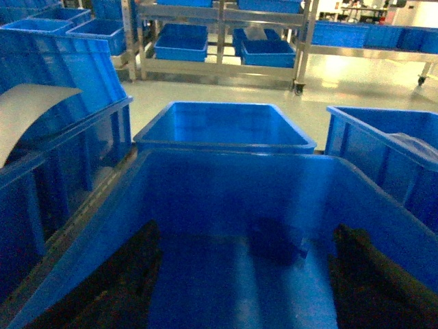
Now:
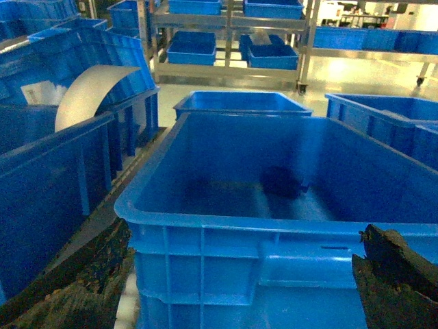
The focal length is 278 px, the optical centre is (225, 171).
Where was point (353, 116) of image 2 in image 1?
[362, 142]
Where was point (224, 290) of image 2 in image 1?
out of view
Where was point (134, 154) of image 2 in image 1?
[91, 188]
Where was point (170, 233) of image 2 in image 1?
out of view
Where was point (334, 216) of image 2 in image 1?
hidden
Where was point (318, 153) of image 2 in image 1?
[321, 203]
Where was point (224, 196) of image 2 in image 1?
[196, 262]
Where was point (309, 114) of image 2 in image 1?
[311, 150]
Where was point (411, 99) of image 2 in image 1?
[426, 115]
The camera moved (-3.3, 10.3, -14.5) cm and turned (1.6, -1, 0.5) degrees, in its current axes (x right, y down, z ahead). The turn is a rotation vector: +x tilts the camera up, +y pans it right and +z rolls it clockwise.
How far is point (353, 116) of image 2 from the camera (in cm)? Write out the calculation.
In image 1: (362, 142)
Lens distortion: small
With the camera's turn undone = (362, 142) rotated by (-1.6, 1, -0.5) degrees = (367, 148)
Shift in y = 148 - 116 = 32 px
Pixels from centre = 148 - 171 = -23 px
Depth = (focal length × move down - pixels from centre × move ahead) / shift = (278 × 10.3 - (-23) × (-14.5)) / 32 = (2863.4 - 333.5) / 32 = 2529.9 / 32 = 79.1 cm
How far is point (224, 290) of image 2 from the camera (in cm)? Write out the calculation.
In image 1: out of view, so can't triangulate
Estimated depth ≈ 21.7 cm
